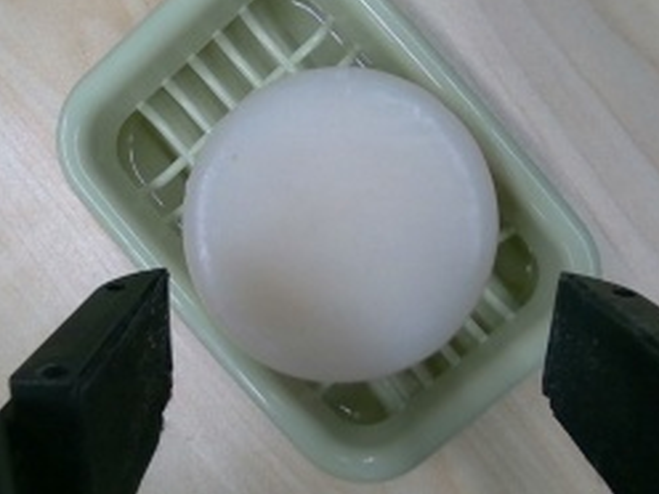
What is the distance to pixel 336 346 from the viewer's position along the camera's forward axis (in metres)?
0.118

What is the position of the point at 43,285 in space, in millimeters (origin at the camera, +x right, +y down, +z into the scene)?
(-86, 12, 170)

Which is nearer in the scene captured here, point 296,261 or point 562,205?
point 296,261

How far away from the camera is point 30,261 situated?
16.9cm

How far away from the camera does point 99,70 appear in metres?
0.136

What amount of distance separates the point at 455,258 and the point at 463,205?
0.42 inches

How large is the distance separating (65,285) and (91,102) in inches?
2.42

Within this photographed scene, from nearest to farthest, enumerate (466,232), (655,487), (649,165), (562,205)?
(655,487) < (466,232) < (562,205) < (649,165)

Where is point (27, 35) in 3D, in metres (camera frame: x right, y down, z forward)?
(-0.089, -0.062, 0.167)

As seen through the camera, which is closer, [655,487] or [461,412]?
[655,487]

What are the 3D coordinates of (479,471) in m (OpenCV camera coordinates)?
(0.044, 0.066, 0.169)

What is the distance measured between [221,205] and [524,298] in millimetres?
89

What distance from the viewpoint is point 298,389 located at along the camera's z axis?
14.3 cm

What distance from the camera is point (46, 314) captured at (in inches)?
6.69

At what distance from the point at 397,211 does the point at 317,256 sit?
1.8 cm

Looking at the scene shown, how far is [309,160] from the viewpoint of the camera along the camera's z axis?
0.118 meters

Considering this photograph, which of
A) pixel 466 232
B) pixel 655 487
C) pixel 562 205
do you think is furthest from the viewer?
pixel 562 205

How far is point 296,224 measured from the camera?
4.65 inches

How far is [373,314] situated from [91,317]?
5.8 centimetres

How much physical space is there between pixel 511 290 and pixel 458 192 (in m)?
0.056

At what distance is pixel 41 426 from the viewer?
0.064 m

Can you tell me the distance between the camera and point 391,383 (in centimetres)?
15.9

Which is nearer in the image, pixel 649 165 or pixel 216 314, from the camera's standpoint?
pixel 216 314
